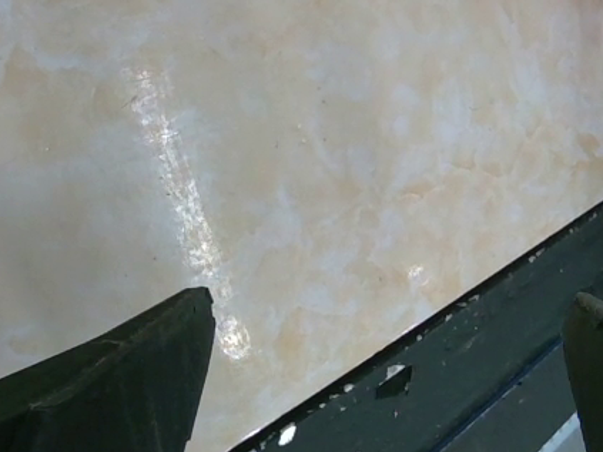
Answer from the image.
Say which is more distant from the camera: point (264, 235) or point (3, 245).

Point (264, 235)

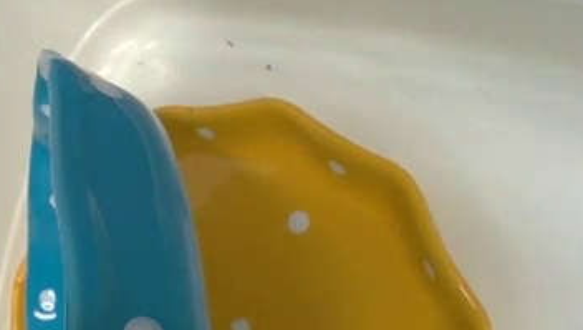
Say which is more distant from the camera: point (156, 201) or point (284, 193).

Point (284, 193)

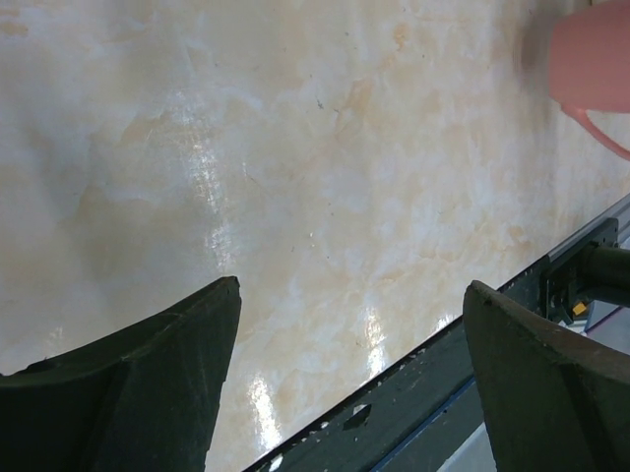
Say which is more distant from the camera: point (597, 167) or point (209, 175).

Point (597, 167)

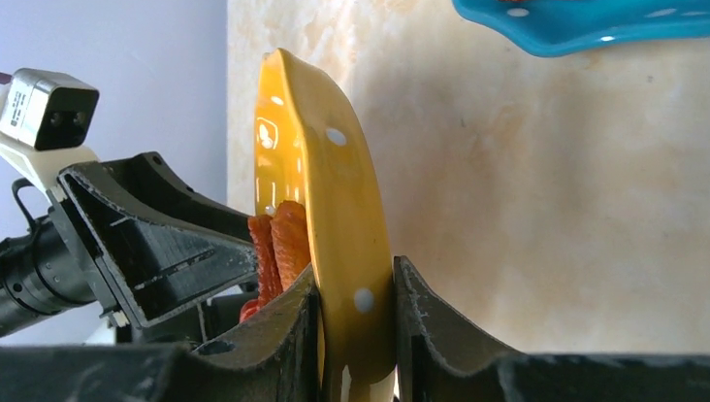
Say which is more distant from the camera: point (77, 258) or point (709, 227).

Point (77, 258)

